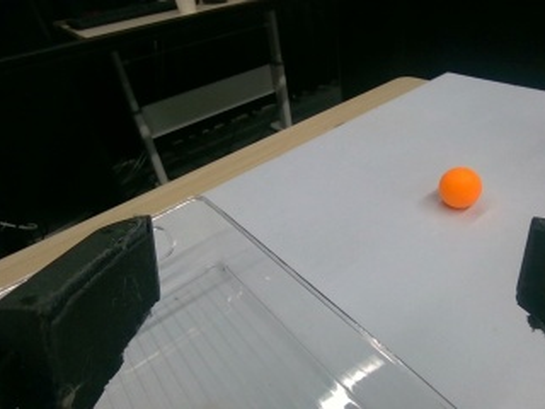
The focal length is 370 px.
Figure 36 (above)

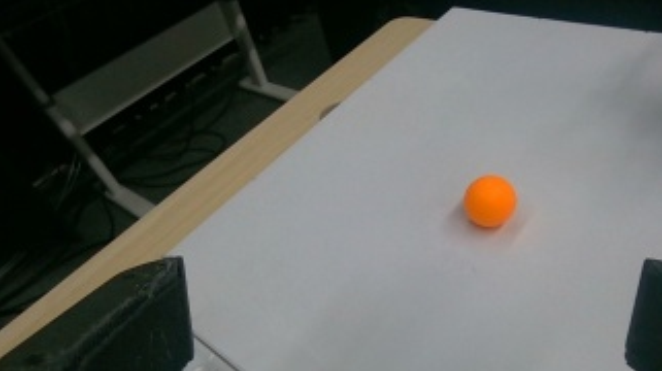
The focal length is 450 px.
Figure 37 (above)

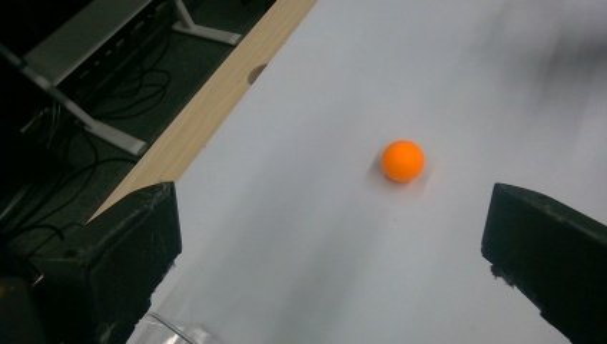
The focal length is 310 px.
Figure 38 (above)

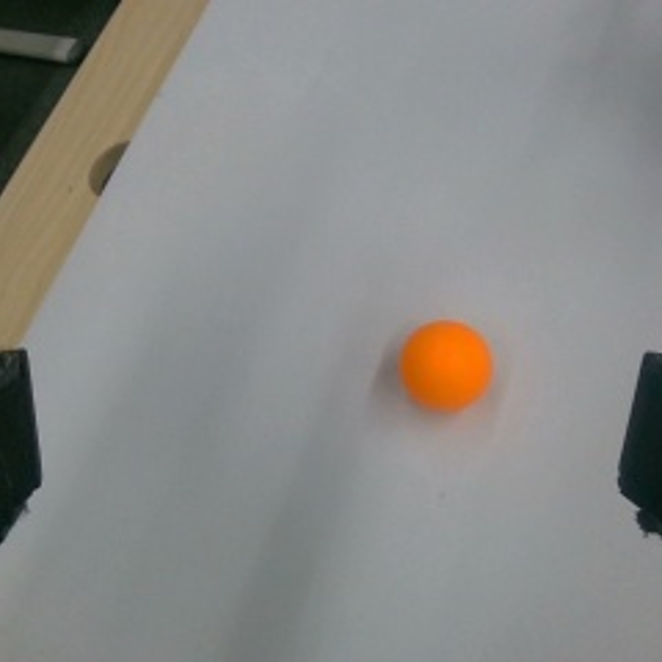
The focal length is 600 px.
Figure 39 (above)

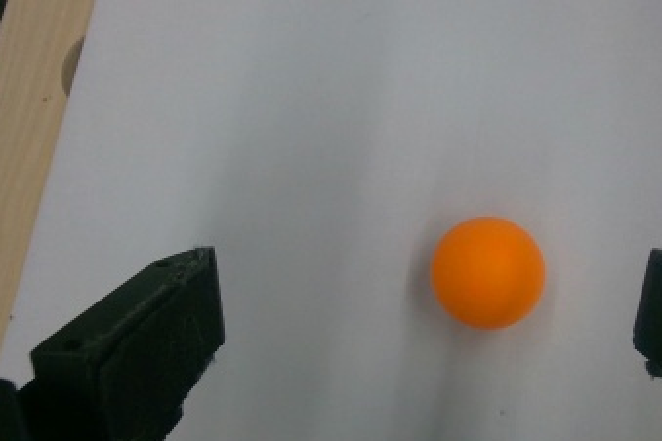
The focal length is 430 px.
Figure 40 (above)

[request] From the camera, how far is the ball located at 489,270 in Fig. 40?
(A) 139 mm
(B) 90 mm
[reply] A
